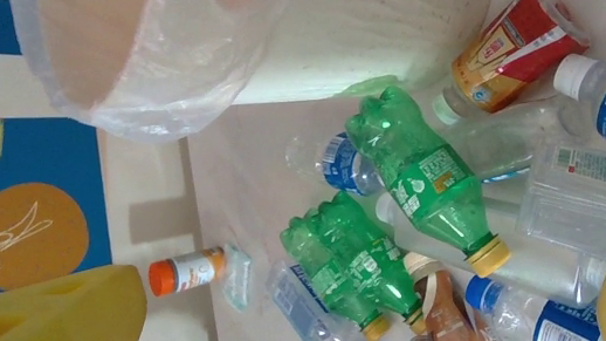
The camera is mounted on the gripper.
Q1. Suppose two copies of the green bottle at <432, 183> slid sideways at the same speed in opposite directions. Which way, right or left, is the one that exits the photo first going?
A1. Right

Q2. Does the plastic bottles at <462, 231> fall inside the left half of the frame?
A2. No

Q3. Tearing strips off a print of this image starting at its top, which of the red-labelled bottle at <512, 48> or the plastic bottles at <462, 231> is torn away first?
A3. The red-labelled bottle

